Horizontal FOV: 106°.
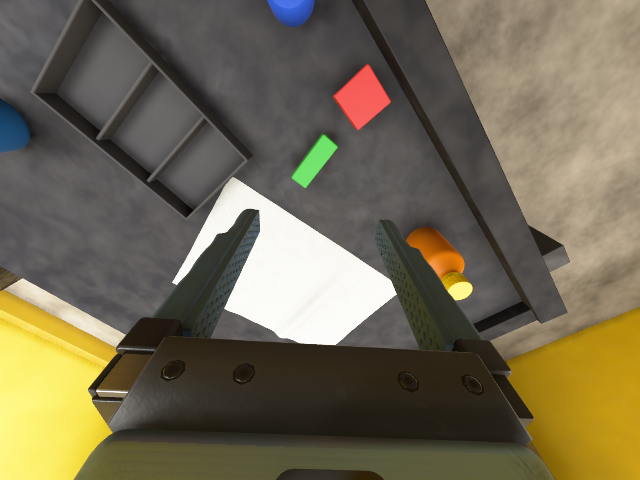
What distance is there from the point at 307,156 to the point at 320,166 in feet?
0.07

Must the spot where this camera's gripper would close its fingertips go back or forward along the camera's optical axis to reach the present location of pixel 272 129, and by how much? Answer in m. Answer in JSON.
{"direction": "forward", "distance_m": 0.170}

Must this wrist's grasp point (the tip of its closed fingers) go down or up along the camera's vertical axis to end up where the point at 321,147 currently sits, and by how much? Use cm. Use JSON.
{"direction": "up", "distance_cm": 11.4}

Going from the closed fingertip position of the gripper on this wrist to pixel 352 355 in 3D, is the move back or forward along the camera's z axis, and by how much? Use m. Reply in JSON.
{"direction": "back", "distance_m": 0.108}

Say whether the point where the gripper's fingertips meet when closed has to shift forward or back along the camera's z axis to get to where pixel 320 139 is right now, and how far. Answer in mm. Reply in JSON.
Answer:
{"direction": "forward", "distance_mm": 151}

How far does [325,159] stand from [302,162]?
3.2 cm

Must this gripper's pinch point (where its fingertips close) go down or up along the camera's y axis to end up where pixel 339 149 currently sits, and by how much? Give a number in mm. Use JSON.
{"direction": "up", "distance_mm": 122}

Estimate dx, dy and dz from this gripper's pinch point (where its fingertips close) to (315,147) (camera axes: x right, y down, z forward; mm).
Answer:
(-5, -114, 156)

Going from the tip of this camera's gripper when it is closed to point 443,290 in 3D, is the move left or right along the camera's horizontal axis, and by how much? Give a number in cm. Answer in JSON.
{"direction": "right", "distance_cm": 5.3}

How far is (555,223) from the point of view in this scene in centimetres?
121.2

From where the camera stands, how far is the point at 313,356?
0.06 m

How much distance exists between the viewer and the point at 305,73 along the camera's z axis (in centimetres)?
30.7

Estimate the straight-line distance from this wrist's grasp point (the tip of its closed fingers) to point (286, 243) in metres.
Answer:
0.27

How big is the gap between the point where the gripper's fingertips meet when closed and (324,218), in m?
0.24

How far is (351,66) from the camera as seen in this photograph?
0.30m

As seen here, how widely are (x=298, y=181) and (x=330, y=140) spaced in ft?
0.23

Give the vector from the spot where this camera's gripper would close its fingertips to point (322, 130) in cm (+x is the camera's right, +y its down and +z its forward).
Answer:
(0.4, -14.4, 17.1)

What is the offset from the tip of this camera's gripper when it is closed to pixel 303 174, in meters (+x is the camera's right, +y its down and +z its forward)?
(-0.023, -0.082, 0.174)

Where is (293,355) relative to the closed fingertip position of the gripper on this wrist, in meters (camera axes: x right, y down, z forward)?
(-0.006, 0.038, -0.110)

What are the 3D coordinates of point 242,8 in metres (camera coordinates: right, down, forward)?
(-0.089, -0.265, 0.276)
